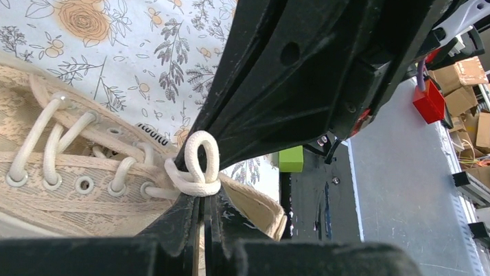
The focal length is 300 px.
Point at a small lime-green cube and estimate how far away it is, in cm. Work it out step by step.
Location: (291, 158)
Edge pixels: (278, 158), (302, 158)
Size in the image = 302 − 278 = 24 px
Real size ≈ 2.6 cm
Depth = focal length × real size / size in the image = 300 × 2.6 / 24 = 32.5 cm
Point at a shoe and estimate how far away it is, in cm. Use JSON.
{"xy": [20, 178], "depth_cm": 13.8}
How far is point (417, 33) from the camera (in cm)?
10.6
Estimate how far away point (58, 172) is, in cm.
14.6
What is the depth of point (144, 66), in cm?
27.7
